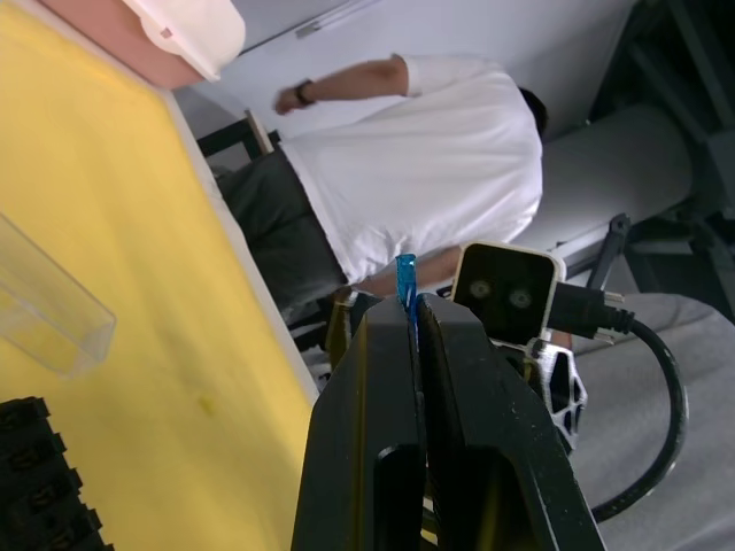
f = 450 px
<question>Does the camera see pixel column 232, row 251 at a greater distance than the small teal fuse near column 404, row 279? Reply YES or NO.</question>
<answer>YES</answer>
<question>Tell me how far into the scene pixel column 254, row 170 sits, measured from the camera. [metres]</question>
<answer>Estimated at 1.064 metres.</answer>
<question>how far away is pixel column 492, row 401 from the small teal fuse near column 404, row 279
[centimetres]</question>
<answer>Roughly 4.2 centimetres.</answer>
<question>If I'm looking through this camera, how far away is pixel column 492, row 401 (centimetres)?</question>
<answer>Somewhere near 6.3 centimetres.</answer>
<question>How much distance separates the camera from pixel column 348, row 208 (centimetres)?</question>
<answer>Depth: 106.6 centimetres.</answer>
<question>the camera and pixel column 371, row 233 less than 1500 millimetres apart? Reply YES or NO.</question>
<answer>YES</answer>
